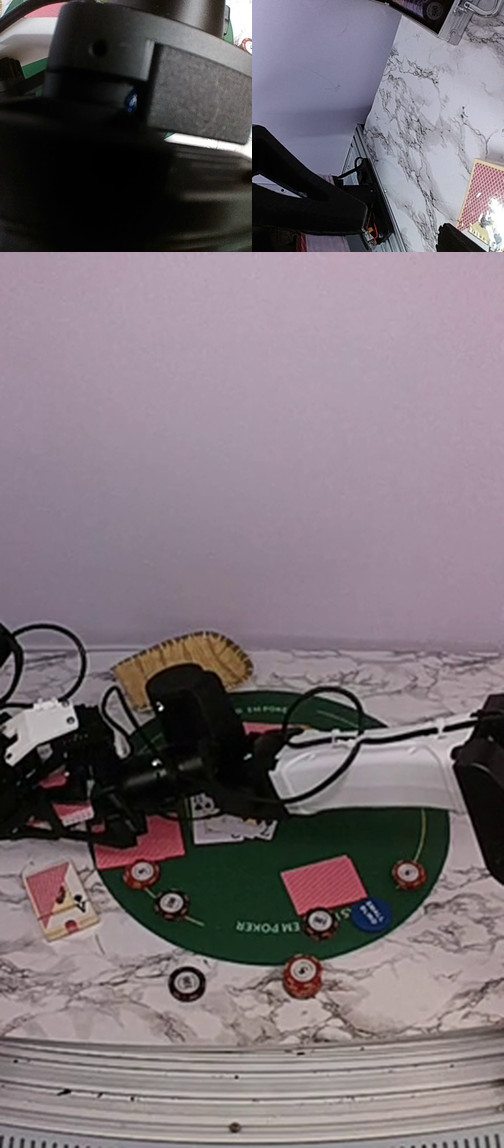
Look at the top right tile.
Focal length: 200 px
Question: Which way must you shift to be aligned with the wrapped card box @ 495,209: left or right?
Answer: right

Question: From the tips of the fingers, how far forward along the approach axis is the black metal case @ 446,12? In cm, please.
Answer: 17.3 cm

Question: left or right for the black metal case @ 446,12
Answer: right

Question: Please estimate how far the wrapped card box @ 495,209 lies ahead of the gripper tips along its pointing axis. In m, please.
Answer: 0.034 m

